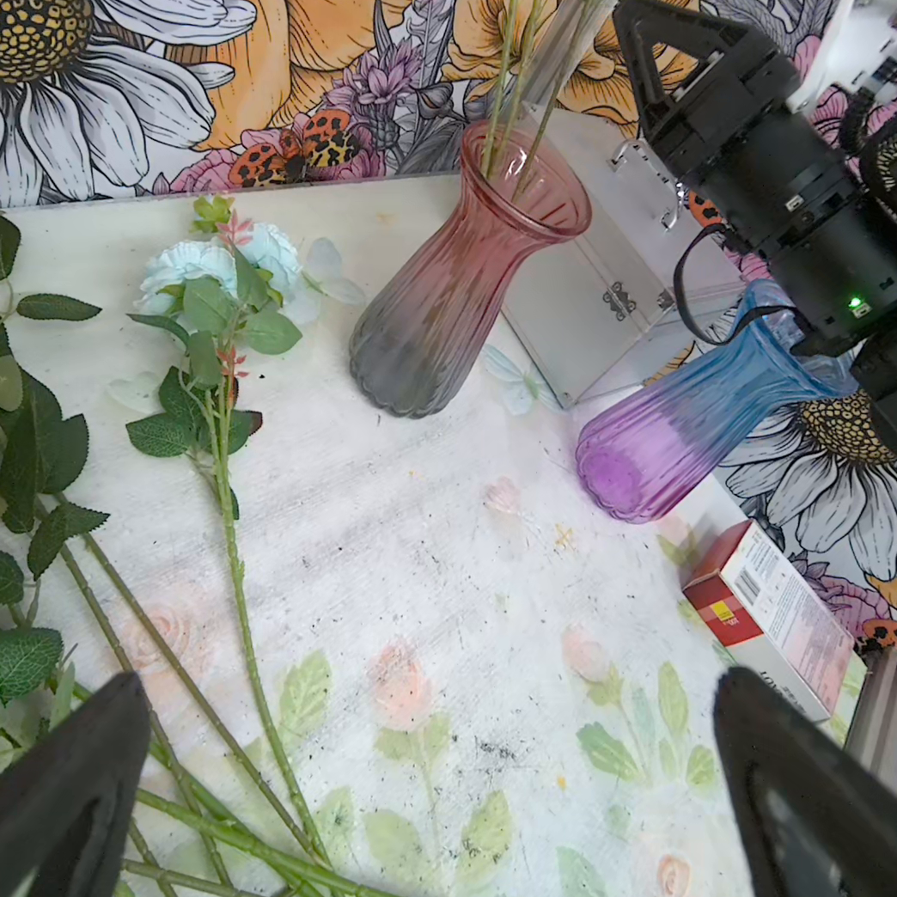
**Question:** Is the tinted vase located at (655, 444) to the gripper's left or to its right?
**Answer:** right

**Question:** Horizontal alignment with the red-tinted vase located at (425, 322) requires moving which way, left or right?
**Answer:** left

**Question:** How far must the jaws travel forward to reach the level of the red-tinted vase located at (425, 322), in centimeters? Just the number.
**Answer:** 34.4

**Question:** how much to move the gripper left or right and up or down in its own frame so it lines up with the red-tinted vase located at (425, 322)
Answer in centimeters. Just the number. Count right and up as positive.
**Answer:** -1.0, -7.2

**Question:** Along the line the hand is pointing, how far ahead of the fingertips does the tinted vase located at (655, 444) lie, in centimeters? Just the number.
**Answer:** 36.3

